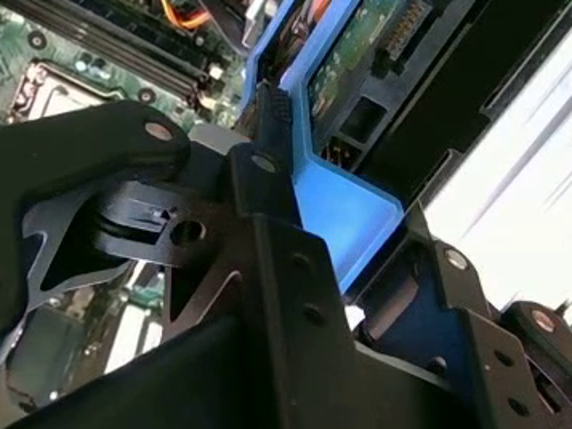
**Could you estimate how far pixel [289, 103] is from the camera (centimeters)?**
approximately 15.7 cm

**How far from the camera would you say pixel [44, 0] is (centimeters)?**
approximately 37.2 cm

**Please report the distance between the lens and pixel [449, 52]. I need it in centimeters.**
approximately 12.5 cm

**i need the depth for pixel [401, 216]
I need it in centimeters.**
approximately 12.8 cm

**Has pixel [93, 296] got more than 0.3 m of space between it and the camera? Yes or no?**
yes

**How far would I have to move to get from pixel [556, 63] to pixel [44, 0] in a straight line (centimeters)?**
approximately 32.8 cm

